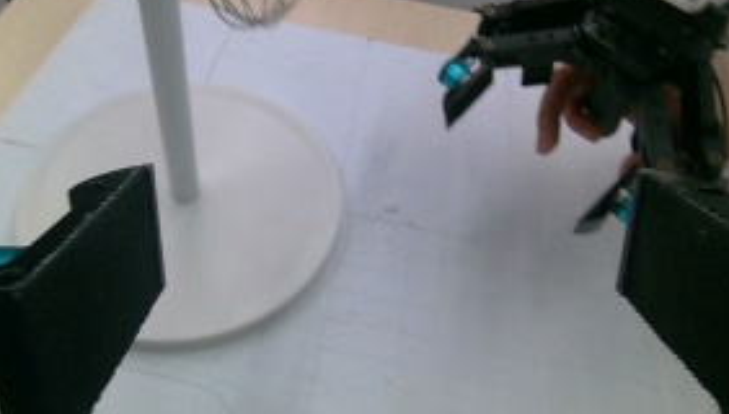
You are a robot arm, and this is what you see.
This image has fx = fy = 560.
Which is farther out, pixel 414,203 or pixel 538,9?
pixel 414,203

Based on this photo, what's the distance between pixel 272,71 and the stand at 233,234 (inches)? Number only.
6.7

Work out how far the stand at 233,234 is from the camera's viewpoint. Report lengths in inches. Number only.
13.9

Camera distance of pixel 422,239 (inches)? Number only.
15.4

